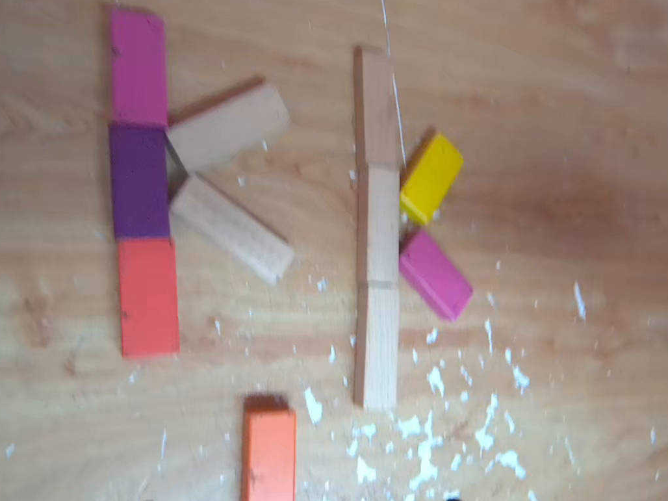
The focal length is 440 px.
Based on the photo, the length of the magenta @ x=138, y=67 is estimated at 63 millimeters.
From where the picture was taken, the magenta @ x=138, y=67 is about 246 millimeters away.
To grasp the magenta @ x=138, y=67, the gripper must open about 30 millimeters.
